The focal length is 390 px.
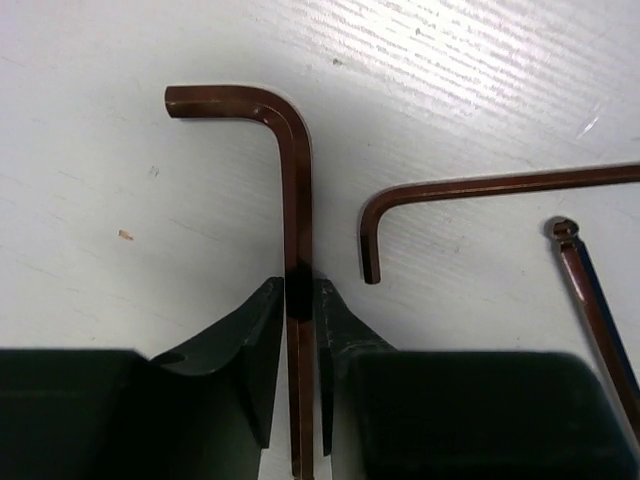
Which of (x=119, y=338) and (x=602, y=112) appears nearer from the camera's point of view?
(x=602, y=112)

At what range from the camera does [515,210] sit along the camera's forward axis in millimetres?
133

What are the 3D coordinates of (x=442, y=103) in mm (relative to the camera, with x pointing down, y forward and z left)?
(-44, 124, -41)

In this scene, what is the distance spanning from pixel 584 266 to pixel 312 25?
12.0 centimetres

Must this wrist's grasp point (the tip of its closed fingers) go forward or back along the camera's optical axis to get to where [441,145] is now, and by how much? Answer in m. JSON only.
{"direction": "back", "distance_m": 0.021}

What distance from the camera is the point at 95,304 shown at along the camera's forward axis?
0.544 feet

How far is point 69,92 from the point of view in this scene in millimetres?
136

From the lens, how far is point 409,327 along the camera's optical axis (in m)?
0.153

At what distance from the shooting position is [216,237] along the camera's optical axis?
0.149 m

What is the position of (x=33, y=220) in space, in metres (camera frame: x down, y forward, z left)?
(-0.009, 0.155, 0.111)

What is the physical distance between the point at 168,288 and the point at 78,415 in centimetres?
13.1

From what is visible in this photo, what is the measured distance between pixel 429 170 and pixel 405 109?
0.022 metres

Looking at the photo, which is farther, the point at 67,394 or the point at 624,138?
the point at 624,138

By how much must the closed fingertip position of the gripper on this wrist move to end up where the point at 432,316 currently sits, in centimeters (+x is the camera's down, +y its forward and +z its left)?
(1.1, 0.1, -5.1)

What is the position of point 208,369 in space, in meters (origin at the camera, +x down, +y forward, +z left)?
(0.022, 0.067, 0.018)

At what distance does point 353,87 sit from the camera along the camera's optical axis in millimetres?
125

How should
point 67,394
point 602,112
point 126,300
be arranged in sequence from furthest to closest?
1. point 126,300
2. point 602,112
3. point 67,394

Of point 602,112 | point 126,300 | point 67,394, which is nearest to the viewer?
point 67,394

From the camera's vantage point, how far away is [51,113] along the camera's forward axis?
0.139 meters

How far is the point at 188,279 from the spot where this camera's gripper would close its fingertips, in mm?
45

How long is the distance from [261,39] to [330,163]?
0.045 m

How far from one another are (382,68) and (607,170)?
0.258 feet

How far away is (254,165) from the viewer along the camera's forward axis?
0.451 ft

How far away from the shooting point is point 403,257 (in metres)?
0.143

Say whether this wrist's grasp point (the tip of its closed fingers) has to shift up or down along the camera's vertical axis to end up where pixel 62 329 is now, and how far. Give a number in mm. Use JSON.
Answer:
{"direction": "down", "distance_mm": 21}

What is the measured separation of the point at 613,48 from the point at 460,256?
0.076 m

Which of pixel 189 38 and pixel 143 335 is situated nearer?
pixel 189 38
